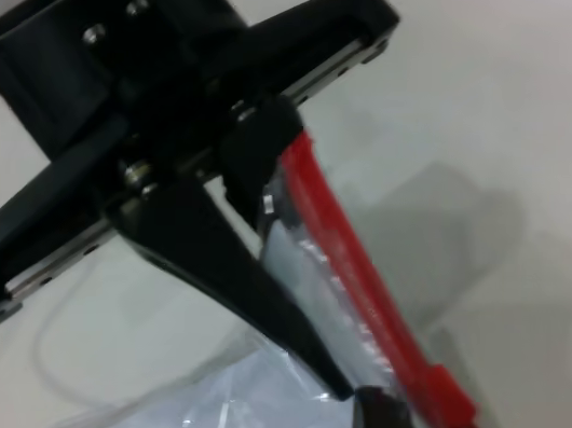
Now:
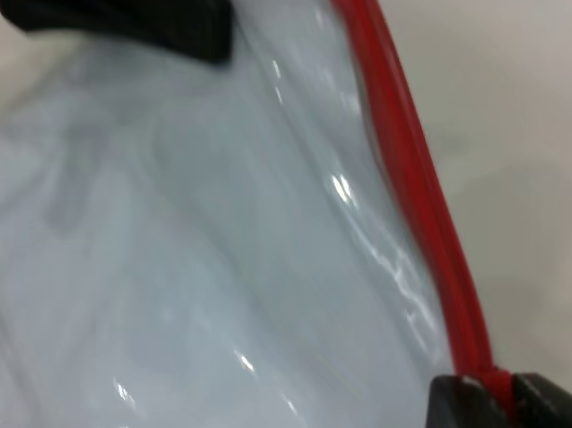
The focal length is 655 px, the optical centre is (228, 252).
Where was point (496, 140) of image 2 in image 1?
out of view
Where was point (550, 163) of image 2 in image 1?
out of view
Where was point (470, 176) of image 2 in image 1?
out of view
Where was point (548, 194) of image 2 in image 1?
out of view
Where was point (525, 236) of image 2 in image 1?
out of view
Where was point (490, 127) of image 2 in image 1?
out of view
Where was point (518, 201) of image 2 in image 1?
out of view
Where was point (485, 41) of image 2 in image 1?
out of view
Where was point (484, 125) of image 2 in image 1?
out of view
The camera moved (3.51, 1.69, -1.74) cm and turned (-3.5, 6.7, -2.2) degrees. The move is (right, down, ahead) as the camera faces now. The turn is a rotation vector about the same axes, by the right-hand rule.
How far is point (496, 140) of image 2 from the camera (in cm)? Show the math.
In image 1: out of view, so can't triangulate
Depth ≈ 18.2 cm
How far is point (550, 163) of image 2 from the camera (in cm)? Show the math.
In image 1: out of view, so can't triangulate
Depth ≈ 17.3 cm
